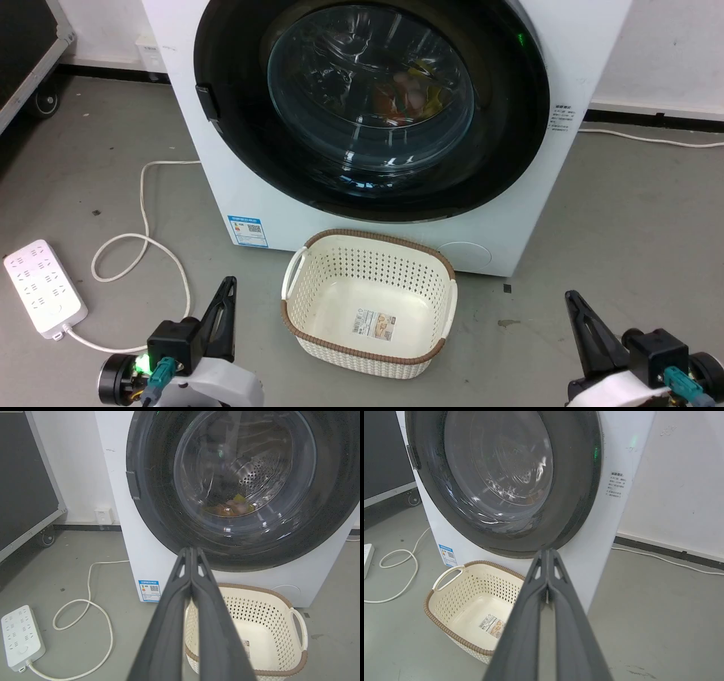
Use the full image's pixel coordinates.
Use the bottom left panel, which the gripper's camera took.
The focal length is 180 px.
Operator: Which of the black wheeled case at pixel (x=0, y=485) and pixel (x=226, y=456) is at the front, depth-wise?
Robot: pixel (x=226, y=456)
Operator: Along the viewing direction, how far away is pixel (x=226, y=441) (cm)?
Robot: 39.0cm
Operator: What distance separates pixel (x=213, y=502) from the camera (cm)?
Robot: 47.6cm
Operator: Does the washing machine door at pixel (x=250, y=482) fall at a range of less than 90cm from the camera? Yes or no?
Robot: yes
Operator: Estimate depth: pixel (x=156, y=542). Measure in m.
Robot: 0.528m
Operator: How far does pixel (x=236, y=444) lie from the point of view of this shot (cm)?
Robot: 39.1cm
